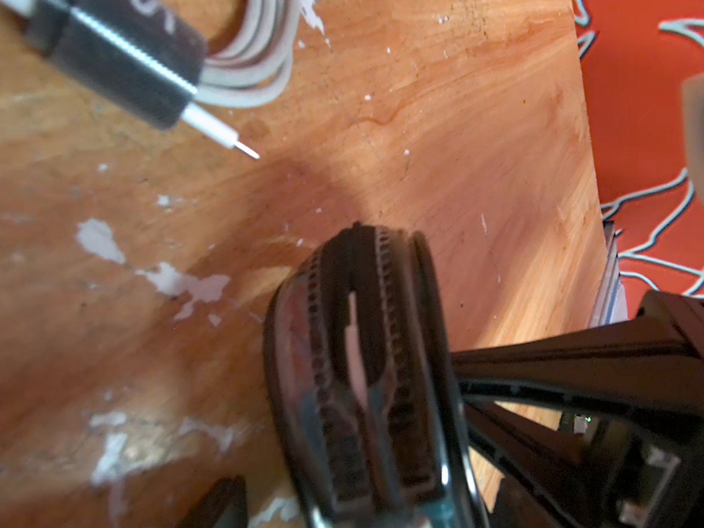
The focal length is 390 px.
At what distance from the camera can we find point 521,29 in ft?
0.860

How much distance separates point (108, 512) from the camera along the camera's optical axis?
0.074 metres

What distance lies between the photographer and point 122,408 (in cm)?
7.7

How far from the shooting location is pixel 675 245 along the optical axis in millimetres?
491

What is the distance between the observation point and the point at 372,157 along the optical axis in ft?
0.455

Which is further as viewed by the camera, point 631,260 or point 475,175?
point 631,260

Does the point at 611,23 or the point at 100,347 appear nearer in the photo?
the point at 100,347

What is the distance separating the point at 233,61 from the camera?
0.314 feet

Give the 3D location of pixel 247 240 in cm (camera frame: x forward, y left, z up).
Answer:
(10.0, 2.6, 0.6)

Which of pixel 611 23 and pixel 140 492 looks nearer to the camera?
pixel 140 492

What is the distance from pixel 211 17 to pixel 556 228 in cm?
28.6

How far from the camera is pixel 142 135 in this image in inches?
3.29

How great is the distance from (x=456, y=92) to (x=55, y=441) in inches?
7.48

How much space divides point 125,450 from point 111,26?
0.072 meters

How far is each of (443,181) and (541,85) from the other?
178 millimetres

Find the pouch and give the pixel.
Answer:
[369, 374]

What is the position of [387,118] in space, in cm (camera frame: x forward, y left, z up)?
(14.6, -1.4, 5.1)

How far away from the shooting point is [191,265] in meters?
0.089
